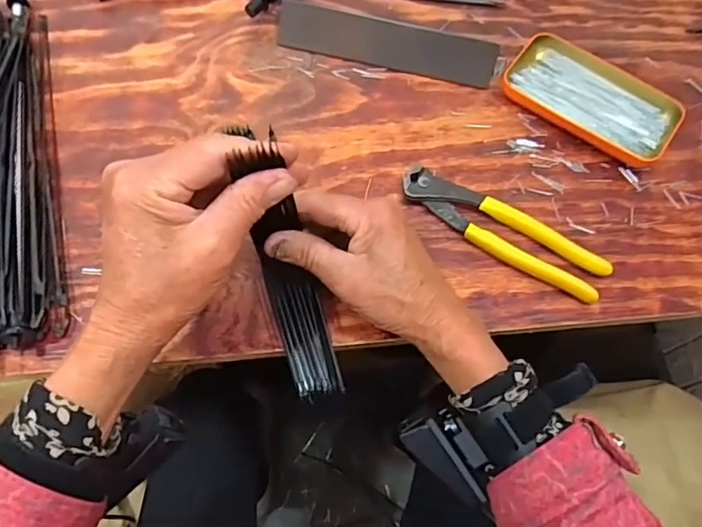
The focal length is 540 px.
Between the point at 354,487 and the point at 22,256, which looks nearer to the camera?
the point at 22,256

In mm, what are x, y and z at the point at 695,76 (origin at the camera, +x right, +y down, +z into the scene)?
(325, -176, 505)

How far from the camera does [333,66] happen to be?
490 millimetres

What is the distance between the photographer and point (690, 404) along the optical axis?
0.990 m

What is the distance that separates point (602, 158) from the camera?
18.18 inches

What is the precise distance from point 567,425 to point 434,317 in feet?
0.340

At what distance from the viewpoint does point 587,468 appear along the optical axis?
0.993 ft

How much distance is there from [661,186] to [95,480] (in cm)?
46.3

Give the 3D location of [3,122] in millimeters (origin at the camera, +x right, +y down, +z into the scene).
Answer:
(-267, -107, 425)

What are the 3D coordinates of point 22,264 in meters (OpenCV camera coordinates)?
(-0.225, 0.001, 0.377)

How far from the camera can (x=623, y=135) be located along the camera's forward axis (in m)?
0.464

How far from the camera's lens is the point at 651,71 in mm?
506

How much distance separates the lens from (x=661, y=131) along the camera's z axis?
46.4cm

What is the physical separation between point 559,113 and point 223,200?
1.060 feet

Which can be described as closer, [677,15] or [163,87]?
[163,87]

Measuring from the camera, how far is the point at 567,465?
302mm

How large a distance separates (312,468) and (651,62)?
0.895m

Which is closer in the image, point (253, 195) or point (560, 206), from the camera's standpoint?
point (253, 195)

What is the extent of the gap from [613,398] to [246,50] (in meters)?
0.852

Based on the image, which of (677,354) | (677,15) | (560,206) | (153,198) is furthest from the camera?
(677,354)

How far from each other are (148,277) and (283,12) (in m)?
0.321

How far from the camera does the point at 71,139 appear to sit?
45.2 cm

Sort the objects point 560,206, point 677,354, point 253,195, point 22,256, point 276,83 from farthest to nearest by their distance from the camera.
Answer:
point 677,354, point 276,83, point 560,206, point 22,256, point 253,195
